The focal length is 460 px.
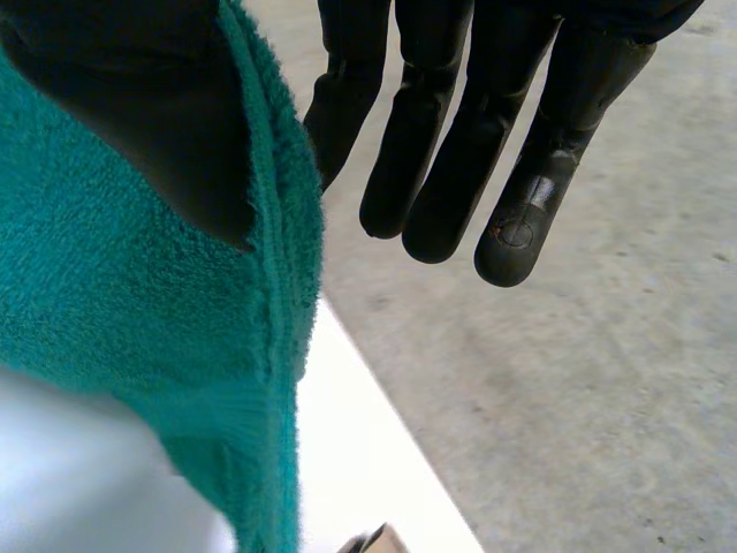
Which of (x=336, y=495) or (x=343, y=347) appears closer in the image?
(x=336, y=495)

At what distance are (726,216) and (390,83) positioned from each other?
0.440 meters

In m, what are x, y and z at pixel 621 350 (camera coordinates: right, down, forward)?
(0.308, 0.094, 0.540)

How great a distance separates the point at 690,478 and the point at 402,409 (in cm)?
35.4

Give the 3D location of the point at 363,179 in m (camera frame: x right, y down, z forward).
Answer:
(-0.002, -0.138, 0.673)

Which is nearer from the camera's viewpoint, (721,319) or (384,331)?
(721,319)

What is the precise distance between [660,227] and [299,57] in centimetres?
55.9

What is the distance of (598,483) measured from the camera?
1.835 ft

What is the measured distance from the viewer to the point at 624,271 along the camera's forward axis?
1.752 feet

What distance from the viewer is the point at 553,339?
0.572m

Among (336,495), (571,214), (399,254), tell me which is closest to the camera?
(336,495)

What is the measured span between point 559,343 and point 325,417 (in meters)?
0.304

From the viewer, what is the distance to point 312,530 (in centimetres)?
41.6

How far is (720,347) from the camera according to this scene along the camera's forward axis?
498 mm

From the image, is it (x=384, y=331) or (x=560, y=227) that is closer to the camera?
(x=560, y=227)

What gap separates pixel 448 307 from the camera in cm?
62.8

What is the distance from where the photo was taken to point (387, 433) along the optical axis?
61.5 cm

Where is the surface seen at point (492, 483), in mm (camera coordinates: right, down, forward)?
(174, 287, 616)

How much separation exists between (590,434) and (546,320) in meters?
0.150

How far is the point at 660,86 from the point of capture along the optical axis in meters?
0.509

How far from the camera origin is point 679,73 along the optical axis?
50.0 centimetres

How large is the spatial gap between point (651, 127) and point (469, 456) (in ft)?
1.553

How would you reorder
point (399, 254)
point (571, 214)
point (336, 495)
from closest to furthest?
point (336, 495) < point (571, 214) < point (399, 254)
